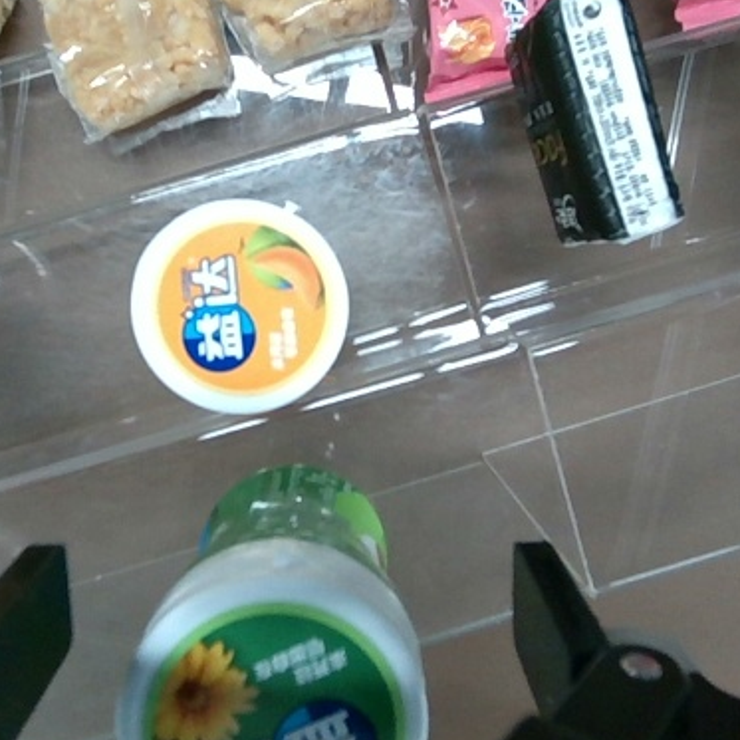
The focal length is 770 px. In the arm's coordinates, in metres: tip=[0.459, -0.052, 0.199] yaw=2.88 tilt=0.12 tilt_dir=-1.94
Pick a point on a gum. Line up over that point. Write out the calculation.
Gum: pixel (274, 657)
Going straight down, the gripper lands at: (298, 551)
Offset right in the image ≈ -0.003 m
Offset up in the image ≈ -0.010 m
Image right, in the arm's axes = (cos(yaw), sin(yaw)) = (cos(2.88), sin(2.88)) = (-0.966, 0.259)
Image up, in the arm's axes = (-sin(yaw), cos(yaw)) = (-0.259, -0.966)
Move = offset right × image right + offset up × image up = -0.003 × (-0.966, 0.259) + (-0.010) × (-0.259, -0.966) = (0.005, 0.009) m
Goal = tip + move = (0.459, -0.052) + (0.005, 0.009) = (0.464, -0.043) m
Length of the move = √(0.005² + 0.009²) = 0.010 m
Lined up to begin with (within 0.02 m)? 0.010 < 0.02, so yes
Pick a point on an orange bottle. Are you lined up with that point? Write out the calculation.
Orange bottle: pixel (241, 304)
Going straight down, the gripper lands at: (298, 551)
Offset right in the image ≈ -0.015 m
Offset up in the image ≈ 0.049 m
Image right, in the arm's axes = (cos(yaw), sin(yaw)) = (cos(2.88), sin(2.88)) = (-0.966, 0.259)
Image up, in the arm's axes = (-sin(yaw), cos(yaw)) = (-0.259, -0.966)
Move = offset right × image right + offset up × image up = -0.015 × (-0.966, 0.259) + 0.049 × (-0.259, -0.966) = (0.002, -0.051) m
Goal = tip + move = (0.459, -0.052) + (0.002, -0.051) = (0.461, -0.103) m
Length of the move = √(0.002² + (-0.051)²) = 0.051 m
Lined up (within 0.02 m)? 0.051 ≥ 0.02, so no
